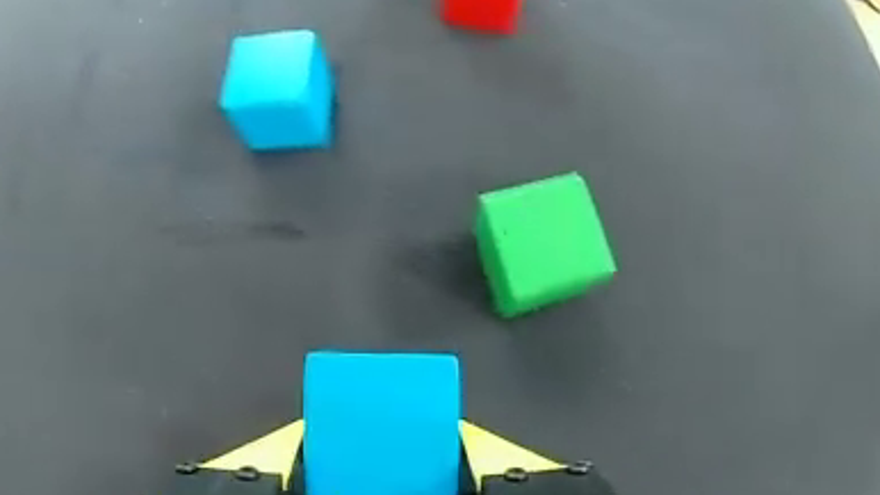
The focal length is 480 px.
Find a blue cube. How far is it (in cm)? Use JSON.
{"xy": [381, 411], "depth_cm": 9.0}
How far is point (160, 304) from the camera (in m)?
0.161
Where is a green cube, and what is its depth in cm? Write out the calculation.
Location: (536, 229)
Edges: (522, 186), (559, 299)
Size in pixels = √((559 − 522)² + (299 − 186)²) = 119 px
Actual size ≈ 3.3 cm
Depth = focal length × actual size / size in pixels = 480 × 3.3 / 119 = 13.3 cm
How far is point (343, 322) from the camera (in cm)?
15.2
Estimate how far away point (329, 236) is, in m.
0.161
